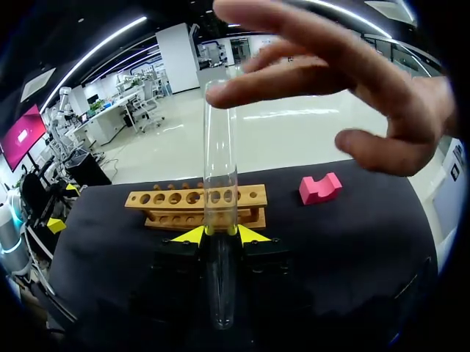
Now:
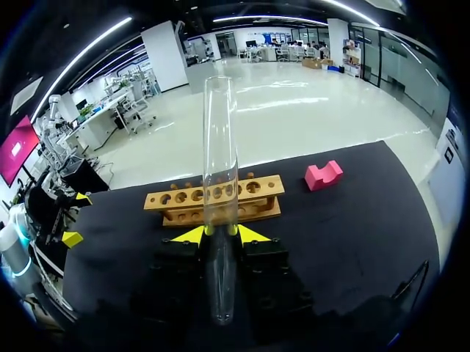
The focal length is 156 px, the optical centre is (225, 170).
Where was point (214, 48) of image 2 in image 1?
[228, 53]
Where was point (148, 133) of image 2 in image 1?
[156, 133]
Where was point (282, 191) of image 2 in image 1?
[265, 202]
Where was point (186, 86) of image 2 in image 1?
[197, 90]
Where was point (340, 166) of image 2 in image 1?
[339, 179]
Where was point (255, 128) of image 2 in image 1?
[262, 136]
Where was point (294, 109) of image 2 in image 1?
[303, 119]
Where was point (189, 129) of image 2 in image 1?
[196, 132]
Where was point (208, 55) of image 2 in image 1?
[221, 60]
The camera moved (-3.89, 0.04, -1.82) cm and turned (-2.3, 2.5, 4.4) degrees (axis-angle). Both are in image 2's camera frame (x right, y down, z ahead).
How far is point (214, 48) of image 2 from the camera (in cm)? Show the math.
In image 1: (228, 53)
Lens distortion: too large to triangulate
Depth by eye ~ 481.1 cm
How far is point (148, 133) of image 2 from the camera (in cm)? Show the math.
In image 1: (156, 133)
Lens distortion: too large to triangulate
Depth by eye ~ 246.1 cm
